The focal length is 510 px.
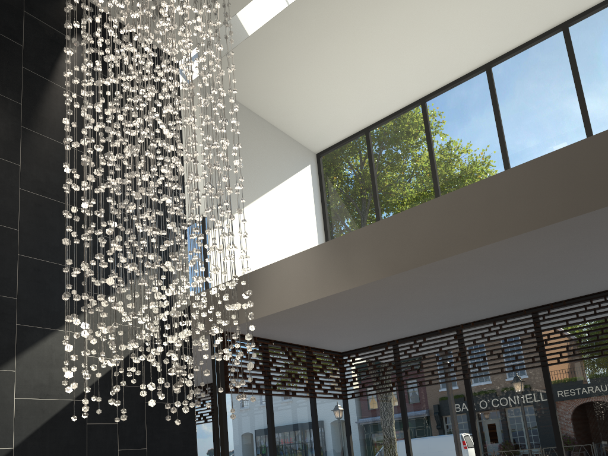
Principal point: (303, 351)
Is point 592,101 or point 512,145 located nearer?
point 592,101

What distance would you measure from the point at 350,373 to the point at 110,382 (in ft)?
11.4

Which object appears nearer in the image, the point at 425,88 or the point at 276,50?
the point at 276,50

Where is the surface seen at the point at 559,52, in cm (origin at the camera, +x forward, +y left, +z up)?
(578, -288, 337)

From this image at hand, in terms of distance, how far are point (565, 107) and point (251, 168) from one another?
12.1 feet

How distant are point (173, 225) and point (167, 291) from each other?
1.65 ft

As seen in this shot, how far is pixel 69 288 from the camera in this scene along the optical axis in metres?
3.19

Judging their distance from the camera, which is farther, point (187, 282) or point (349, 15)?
point (349, 15)

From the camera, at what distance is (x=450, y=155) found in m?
6.47

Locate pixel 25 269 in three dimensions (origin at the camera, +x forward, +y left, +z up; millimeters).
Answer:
(3965, 2159, 633)

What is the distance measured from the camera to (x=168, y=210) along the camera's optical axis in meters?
3.69

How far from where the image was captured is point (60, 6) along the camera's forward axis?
4697 millimetres

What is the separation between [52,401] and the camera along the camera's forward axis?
3.93m

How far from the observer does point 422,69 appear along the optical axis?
20.6 ft

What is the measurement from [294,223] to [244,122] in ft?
4.64

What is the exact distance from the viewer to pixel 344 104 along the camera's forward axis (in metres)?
6.78

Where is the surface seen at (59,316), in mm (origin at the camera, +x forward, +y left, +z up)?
(4110, 1961, 275)

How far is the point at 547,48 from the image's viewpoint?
19.2 ft

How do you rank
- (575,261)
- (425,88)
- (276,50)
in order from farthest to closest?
(425,88), (276,50), (575,261)

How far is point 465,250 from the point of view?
3.78 metres

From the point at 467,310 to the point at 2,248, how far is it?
4.35m

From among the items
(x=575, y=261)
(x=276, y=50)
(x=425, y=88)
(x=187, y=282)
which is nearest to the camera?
(x=187, y=282)

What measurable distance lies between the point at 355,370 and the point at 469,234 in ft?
11.1
